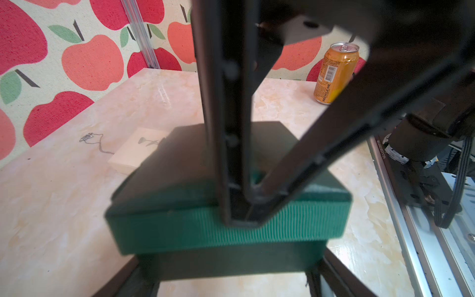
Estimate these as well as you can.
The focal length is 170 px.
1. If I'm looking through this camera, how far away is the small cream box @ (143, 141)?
0.315 metres.
